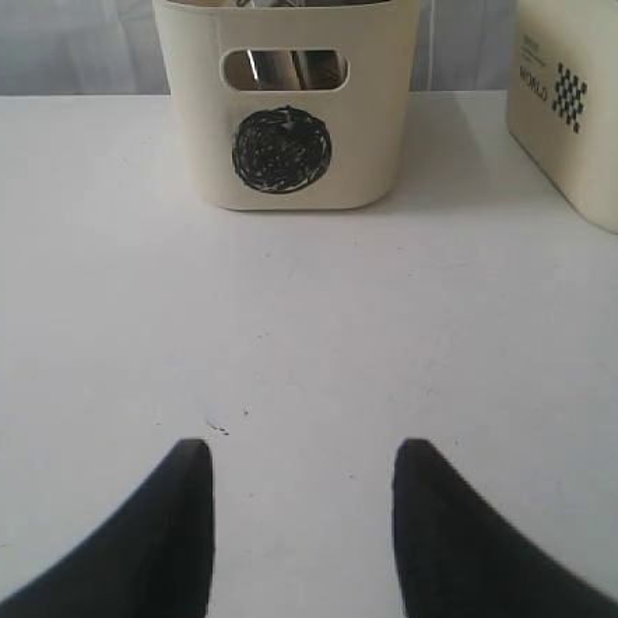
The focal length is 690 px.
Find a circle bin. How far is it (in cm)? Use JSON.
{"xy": [284, 105], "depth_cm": 43.8}
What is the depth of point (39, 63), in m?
0.745
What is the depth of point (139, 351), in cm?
38.1
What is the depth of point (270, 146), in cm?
45.8
